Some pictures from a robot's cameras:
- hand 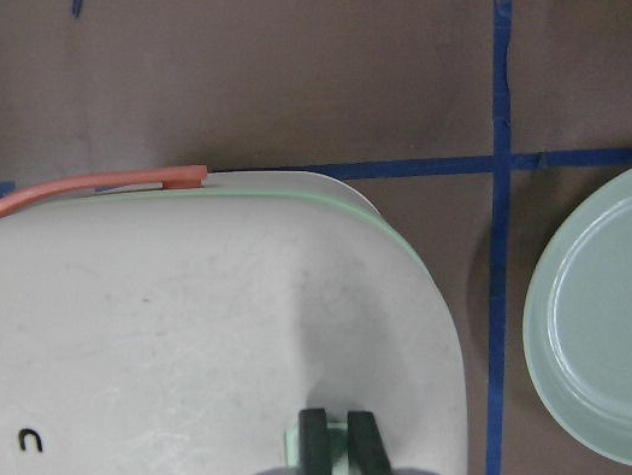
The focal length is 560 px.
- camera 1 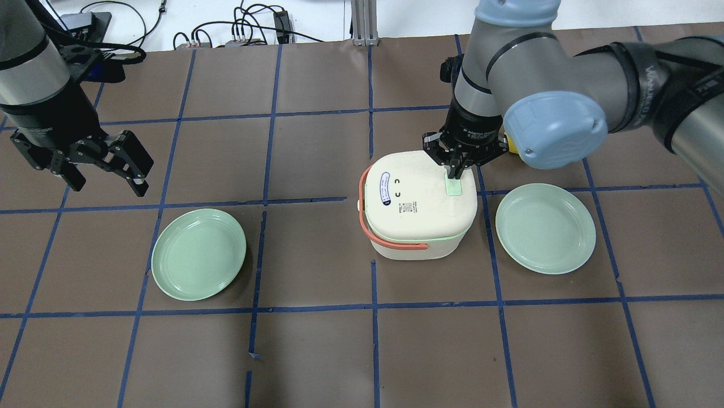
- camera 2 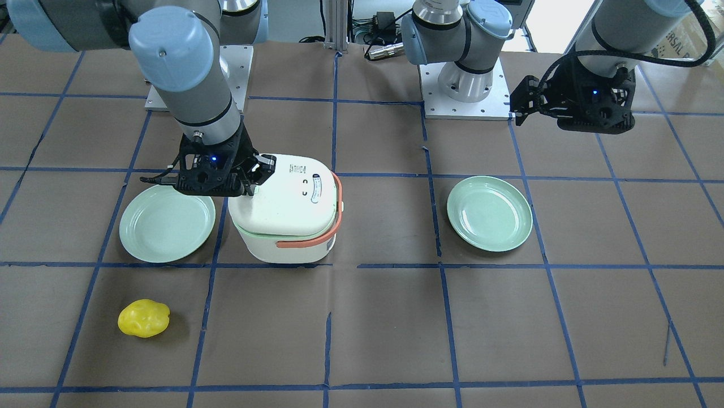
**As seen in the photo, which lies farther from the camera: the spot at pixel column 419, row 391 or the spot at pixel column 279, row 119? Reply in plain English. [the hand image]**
Measured from the camera, the farther of the spot at pixel column 419, row 391 and the spot at pixel column 279, row 119 is the spot at pixel column 279, row 119.

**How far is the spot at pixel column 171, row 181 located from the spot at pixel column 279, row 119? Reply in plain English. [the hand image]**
From the spot at pixel column 171, row 181 to the spot at pixel column 279, row 119 it is 15 cm.

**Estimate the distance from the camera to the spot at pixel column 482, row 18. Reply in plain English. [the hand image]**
Relative to the camera, the spot at pixel column 482, row 18 sits at a depth of 32 cm.

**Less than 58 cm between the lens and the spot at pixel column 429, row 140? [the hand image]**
Yes.

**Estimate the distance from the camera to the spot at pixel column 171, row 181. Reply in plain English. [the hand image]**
From where the picture was taken, the spot at pixel column 171, row 181 is about 20 cm away.

